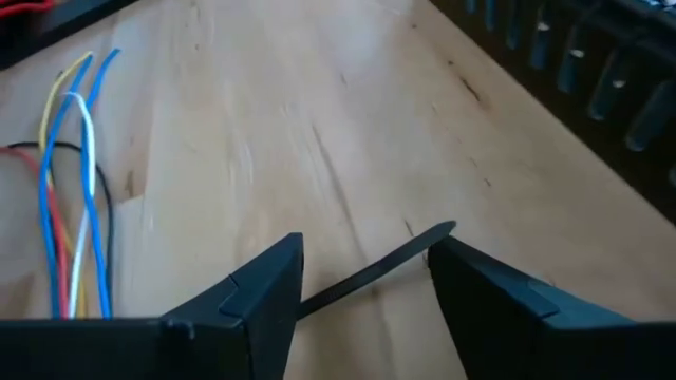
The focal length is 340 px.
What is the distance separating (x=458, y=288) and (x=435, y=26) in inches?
4.94

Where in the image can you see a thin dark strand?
[369, 277]

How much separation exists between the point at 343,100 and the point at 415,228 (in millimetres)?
69

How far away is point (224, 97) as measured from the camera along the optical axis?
17.8 centimetres

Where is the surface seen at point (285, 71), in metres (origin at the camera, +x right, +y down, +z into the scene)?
(-0.027, -0.060, 0.174)

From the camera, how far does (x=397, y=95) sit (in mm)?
145

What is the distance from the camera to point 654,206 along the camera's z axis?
0.096 meters

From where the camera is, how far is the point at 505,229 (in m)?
0.105

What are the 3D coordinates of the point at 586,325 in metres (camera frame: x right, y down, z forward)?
(0.041, 0.023, 0.056)

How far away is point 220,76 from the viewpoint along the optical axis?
0.619 feet

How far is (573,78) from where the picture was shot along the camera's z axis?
0.107 metres

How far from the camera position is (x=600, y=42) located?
94mm

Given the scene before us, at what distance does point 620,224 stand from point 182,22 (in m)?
0.263

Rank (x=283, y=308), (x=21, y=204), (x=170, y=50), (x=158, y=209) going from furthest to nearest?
1. (x=170, y=50)
2. (x=21, y=204)
3. (x=158, y=209)
4. (x=283, y=308)

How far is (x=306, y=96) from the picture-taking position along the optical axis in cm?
16.0

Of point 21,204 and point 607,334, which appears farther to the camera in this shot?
point 21,204

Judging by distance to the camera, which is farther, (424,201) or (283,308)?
(424,201)

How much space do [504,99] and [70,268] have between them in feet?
0.632
